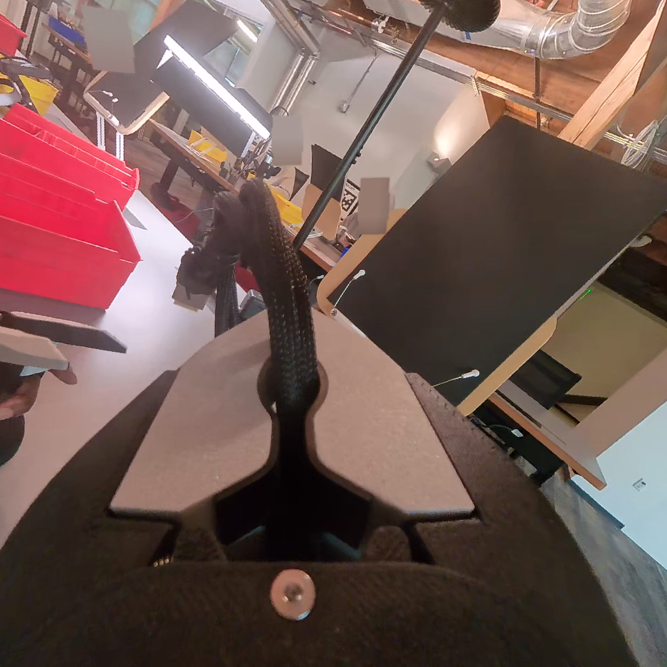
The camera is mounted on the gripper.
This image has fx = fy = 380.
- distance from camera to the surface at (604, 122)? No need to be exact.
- approx. 246 centimeters
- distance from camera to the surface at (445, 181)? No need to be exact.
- approx. 68 centimeters
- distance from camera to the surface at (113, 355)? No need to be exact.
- approx. 47 centimeters
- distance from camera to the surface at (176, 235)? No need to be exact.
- approx. 102 centimeters
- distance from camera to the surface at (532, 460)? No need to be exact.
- approx. 168 centimeters
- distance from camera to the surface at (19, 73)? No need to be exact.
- approx. 96 centimeters
